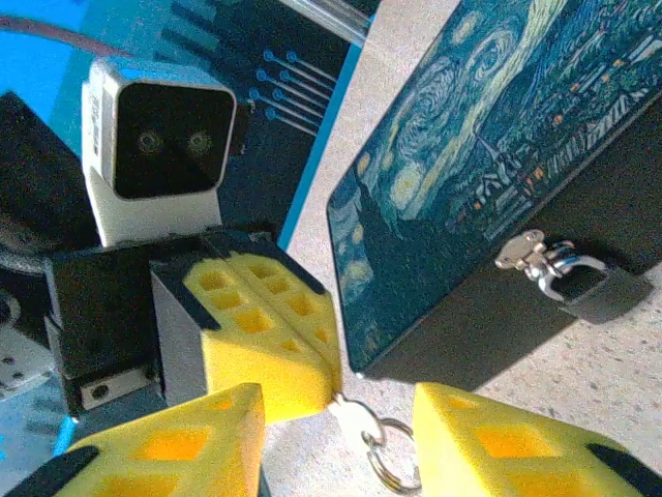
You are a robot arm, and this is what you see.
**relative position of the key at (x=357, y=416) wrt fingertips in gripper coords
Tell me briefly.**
It needs 0.5 cm to the right, 1.9 cm down and 1.3 cm forward.

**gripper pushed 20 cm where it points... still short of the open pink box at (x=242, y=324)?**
I can't find the open pink box in this picture.

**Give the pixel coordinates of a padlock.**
(x=595, y=292)

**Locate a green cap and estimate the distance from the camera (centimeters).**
No green cap in view, so I can't say.

